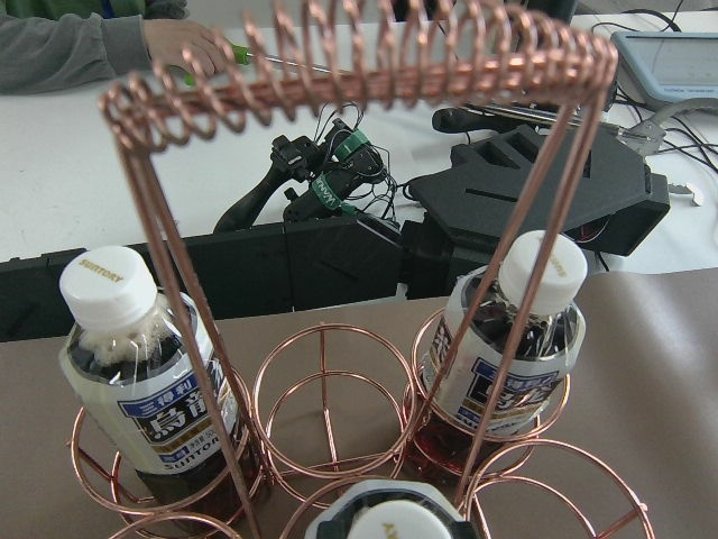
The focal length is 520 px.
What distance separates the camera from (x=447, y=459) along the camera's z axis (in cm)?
31.6

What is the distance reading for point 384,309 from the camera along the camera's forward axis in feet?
1.446

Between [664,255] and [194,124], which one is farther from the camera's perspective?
[664,255]

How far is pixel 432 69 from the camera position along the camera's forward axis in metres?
0.091

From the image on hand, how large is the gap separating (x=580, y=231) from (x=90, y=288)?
0.532 meters

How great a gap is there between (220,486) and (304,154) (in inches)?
15.05

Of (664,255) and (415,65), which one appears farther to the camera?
(664,255)

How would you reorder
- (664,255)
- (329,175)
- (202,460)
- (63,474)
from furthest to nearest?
(664,255), (329,175), (63,474), (202,460)

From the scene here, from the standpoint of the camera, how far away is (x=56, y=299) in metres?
0.427

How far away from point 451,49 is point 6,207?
28.00 inches

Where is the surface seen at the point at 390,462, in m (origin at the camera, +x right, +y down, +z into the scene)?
(0.022, 0.131, 0.360)

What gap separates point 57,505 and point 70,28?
2.234 feet

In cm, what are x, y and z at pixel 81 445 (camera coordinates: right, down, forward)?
(-19.5, 12.1, 36.4)

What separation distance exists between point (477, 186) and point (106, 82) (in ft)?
2.086

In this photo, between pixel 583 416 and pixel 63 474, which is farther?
pixel 583 416

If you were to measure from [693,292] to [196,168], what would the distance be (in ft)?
1.927

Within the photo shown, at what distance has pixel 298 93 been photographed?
0.088m

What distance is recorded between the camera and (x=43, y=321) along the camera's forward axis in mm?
442

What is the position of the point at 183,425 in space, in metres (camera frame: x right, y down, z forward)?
(-0.077, 0.067, 0.228)

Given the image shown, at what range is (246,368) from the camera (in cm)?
40.5

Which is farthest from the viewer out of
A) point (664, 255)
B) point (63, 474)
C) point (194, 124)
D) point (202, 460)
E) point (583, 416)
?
point (664, 255)

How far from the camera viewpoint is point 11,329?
1.447 feet

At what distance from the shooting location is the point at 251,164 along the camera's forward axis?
27.75 inches
